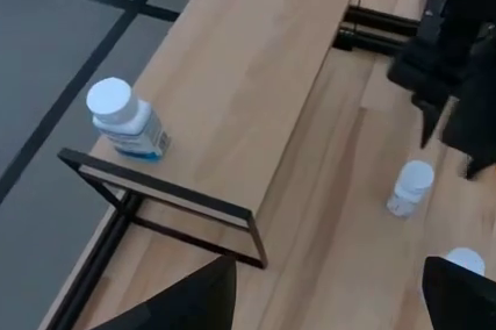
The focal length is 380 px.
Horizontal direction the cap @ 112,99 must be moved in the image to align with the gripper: right.
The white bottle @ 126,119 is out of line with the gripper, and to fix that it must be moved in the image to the right.
